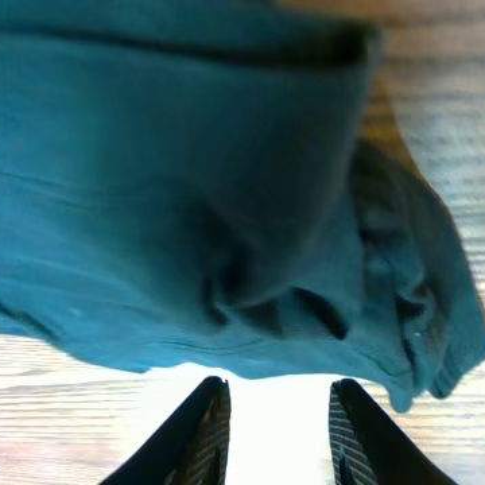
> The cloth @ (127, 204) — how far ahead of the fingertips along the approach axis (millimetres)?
53 mm ahead.
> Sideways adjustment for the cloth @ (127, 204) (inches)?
It comes to 2 in left.
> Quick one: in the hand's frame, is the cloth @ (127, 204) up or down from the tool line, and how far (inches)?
Move the gripper 1 in up.
